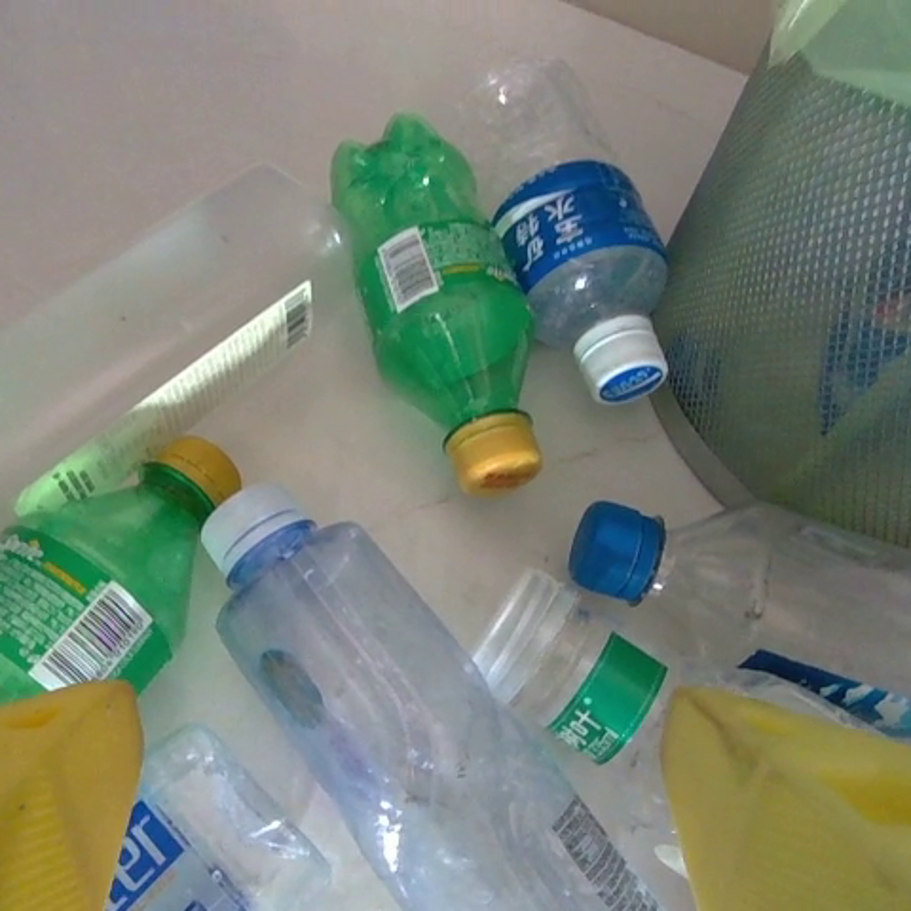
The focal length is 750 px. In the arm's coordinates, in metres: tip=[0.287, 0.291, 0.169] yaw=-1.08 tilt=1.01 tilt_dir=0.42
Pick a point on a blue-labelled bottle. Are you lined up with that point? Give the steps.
Blue-labelled bottle: at (577, 238)
Where the gripper would land if lowered straight down: (349, 811)
Gap right in the picture ≈ 0.074 m
Gap up in the picture ≈ 0.191 m
Picture right, in the arm's axes = (cos(yaw), sin(yaw)) = (cos(-1.08), sin(-1.08)) = (0.471, -0.882)
Picture up, in the arm's axes = (-sin(yaw), cos(yaw)) = (0.882, 0.471)
Move = gap right × picture right + gap up × picture up = 0.074 × (0.471, -0.882) + 0.191 × (0.882, 0.471) = (0.203, 0.025) m
Goal = tip + move = (0.287, 0.291) + (0.203, 0.025) = (0.490, 0.316) m
Distance to move = √(0.203² + 0.025²) = 0.205 m
Lined up (within 0.02 m)? 0.205 ≥ 0.02, so no
